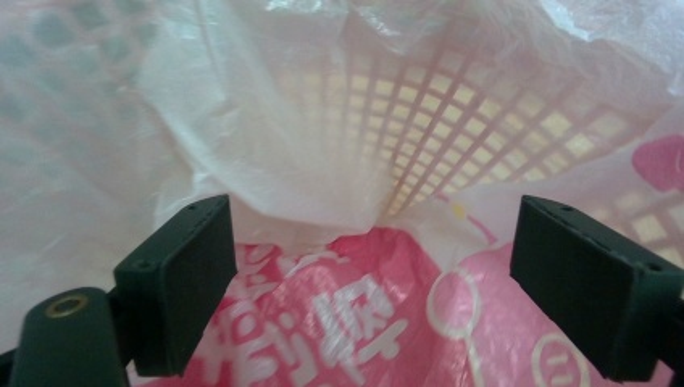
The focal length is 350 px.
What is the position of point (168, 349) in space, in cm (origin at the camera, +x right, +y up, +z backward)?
(-3.4, -3.0, -6.8)

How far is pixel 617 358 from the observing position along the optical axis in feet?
0.221

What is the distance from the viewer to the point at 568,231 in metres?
0.078

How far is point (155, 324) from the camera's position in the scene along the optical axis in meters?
0.066

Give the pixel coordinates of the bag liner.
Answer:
(266, 136)

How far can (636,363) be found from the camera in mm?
67

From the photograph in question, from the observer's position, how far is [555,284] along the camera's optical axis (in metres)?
0.082

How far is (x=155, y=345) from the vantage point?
6.7 cm

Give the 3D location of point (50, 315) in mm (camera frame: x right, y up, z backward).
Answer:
(-49, -21, -59)

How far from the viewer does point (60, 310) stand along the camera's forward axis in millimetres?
60

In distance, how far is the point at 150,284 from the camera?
6.4 centimetres
